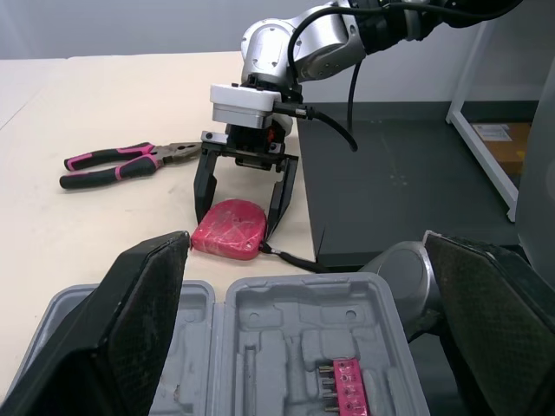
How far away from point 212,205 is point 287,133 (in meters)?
0.104

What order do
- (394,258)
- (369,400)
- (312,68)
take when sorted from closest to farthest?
(369,400) < (312,68) < (394,258)

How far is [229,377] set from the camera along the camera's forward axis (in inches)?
8.24

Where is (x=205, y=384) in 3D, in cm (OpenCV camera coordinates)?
(-4.7, 10.9, 21.0)

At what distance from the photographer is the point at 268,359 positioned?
0.718 feet

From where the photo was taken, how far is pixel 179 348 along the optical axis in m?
0.232

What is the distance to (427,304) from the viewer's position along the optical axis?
32.5 cm

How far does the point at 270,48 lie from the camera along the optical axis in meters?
0.304

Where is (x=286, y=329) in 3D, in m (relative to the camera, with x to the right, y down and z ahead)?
(0.003, 0.087, 0.244)

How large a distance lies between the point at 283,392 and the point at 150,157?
10.67 inches

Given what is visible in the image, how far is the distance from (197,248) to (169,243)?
221 millimetres

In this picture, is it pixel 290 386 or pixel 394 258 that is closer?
pixel 290 386

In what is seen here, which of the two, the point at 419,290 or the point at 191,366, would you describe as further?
the point at 419,290

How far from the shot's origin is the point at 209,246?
11.58 inches

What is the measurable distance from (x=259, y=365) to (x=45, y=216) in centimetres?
26.2

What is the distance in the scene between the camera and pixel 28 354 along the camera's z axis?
0.217 m

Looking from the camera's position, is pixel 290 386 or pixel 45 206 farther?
pixel 45 206

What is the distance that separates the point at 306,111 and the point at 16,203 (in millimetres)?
309

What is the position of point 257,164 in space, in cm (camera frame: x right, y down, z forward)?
(-2.3, -4.1, 32.0)

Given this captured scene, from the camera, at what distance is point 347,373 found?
0.705ft

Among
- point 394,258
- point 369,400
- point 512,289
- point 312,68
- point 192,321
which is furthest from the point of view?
point 394,258

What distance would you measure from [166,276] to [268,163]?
0.244 m

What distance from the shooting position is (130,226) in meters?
0.321
